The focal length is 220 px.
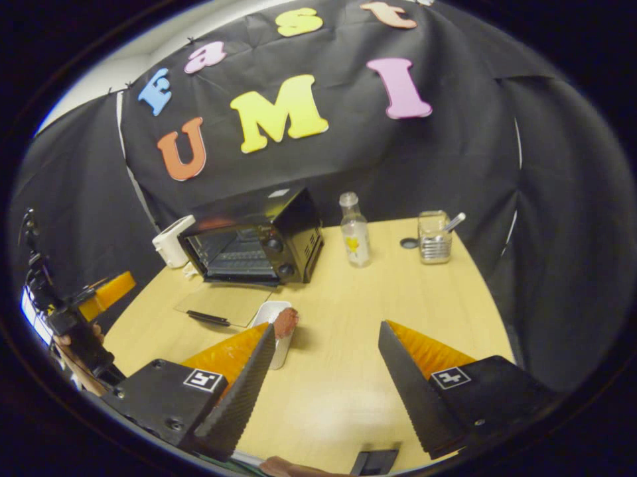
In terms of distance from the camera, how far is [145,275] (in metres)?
0.935

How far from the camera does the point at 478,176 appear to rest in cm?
66.1

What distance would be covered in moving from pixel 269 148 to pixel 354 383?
0.866 metres

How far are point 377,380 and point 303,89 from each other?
0.982m

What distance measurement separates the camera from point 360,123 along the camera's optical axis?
0.657 metres

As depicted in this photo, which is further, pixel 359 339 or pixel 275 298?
pixel 275 298

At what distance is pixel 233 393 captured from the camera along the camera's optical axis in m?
0.062

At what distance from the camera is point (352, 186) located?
0.786 metres

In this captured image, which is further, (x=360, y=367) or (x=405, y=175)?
(x=405, y=175)

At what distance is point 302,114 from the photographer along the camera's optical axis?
0.677 m

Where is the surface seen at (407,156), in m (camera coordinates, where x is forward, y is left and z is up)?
(0.688, -0.328, 0.346)

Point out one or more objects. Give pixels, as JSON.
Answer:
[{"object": "small white plate", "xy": [275, 311]}]

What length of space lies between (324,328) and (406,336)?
1.031ft

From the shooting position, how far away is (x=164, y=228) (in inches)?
39.90

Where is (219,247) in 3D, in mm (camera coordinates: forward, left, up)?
(654, 329, -32)

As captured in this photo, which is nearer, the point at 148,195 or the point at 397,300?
the point at 397,300

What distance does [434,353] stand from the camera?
0.089m

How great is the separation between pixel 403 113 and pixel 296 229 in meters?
0.612
